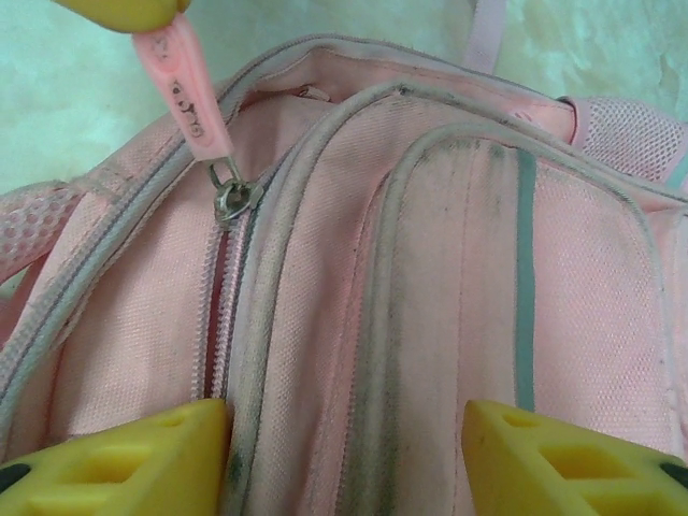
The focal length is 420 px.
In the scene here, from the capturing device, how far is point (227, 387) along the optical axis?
10.0 centimetres

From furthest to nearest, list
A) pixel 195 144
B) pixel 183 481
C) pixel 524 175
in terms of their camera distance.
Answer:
pixel 524 175 → pixel 195 144 → pixel 183 481

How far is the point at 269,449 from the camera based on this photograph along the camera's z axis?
0.297ft

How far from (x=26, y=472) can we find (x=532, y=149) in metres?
0.156

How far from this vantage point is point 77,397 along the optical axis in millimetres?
97

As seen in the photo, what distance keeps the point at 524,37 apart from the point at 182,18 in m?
0.254

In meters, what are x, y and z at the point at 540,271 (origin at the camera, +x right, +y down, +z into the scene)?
(0.064, 0.003, 0.137)

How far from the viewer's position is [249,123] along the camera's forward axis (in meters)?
0.129

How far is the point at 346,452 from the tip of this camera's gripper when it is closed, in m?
0.011

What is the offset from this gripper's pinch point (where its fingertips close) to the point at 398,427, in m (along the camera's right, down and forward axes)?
(0.013, 0.005, 0.010)

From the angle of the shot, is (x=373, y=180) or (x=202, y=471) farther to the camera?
(x=373, y=180)

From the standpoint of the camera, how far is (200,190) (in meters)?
0.112

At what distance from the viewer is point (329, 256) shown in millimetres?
111

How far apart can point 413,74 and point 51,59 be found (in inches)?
5.20

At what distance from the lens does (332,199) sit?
0.114 m

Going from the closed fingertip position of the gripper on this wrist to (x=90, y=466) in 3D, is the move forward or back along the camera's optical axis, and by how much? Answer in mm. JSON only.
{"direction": "back", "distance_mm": 25}

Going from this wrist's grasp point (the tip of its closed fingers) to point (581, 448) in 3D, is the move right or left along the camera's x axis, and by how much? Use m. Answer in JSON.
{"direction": "right", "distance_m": 0.040}

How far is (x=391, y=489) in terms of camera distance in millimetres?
99

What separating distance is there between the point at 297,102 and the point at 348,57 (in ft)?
0.079

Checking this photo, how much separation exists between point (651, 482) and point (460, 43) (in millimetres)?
240

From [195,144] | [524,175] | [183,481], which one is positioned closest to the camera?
[183,481]

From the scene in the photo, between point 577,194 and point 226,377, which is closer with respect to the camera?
point 226,377

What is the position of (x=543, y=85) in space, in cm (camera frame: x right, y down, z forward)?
(12.6, -11.2, 26.6)

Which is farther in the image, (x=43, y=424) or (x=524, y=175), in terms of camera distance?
(x=524, y=175)

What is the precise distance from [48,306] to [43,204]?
28 mm

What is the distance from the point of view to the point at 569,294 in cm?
14.1

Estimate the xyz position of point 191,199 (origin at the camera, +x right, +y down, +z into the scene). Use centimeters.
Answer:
(-4.0, -1.7, 11.2)
